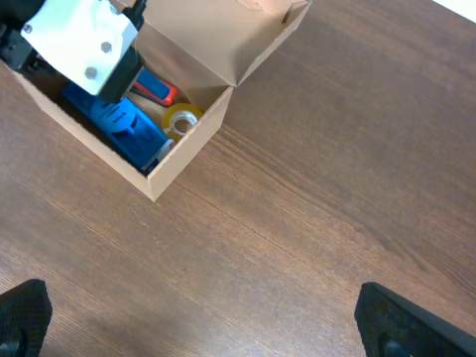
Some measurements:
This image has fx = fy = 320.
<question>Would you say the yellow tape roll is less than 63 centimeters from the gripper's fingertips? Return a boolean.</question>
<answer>true</answer>
